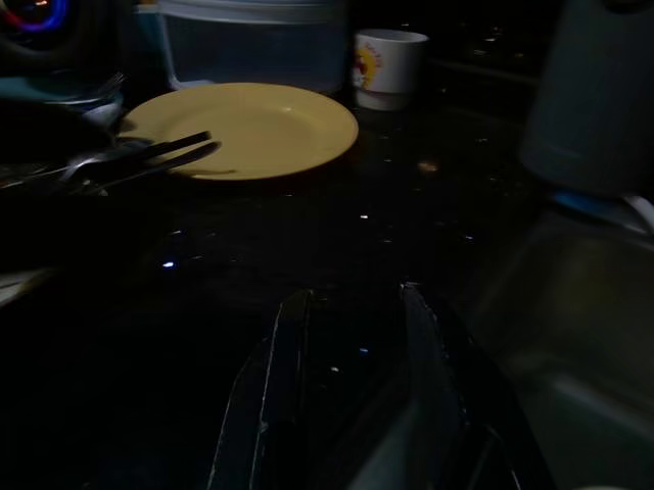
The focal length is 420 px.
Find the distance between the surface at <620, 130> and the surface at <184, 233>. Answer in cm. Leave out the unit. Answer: 32.9
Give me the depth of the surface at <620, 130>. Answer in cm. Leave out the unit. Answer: 31.1
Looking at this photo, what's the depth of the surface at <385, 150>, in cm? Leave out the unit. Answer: 39.6
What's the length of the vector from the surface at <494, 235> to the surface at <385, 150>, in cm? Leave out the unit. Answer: 14.6
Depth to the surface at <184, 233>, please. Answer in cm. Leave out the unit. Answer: 26.6
